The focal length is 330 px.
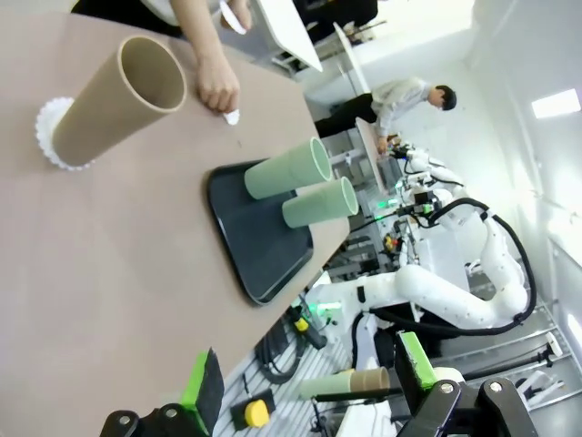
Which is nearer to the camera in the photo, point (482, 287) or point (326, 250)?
point (326, 250)

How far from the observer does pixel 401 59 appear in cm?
359.8

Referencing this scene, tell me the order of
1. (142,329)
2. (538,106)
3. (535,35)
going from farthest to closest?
(538,106) → (535,35) → (142,329)

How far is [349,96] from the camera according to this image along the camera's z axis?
4.078 metres

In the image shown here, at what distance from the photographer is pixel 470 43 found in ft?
11.314

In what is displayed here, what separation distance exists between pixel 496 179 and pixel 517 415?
16.759 ft

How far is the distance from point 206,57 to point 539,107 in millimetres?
3298

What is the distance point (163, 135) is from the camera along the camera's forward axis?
486 millimetres

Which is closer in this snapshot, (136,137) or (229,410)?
(136,137)

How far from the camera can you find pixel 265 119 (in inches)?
32.82

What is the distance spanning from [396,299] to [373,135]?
6.243 feet

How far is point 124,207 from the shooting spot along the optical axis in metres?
0.389

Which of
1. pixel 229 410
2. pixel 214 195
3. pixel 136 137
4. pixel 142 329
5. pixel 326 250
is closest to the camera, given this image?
pixel 142 329

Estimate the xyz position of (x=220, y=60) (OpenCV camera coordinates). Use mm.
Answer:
(-132, -311, 568)

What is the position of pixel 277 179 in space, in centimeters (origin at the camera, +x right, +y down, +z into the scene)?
(-2.3, -8.4, 62.4)

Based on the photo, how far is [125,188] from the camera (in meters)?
0.396

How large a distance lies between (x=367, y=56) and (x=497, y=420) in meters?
4.110

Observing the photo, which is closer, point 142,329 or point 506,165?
point 142,329

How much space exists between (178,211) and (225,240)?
9.9 centimetres

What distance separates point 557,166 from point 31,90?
3768 mm

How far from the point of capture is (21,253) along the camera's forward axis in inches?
9.84

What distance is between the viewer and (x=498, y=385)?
3.15 inches

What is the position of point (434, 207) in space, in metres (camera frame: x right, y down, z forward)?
(0.461, -0.055, 0.995)
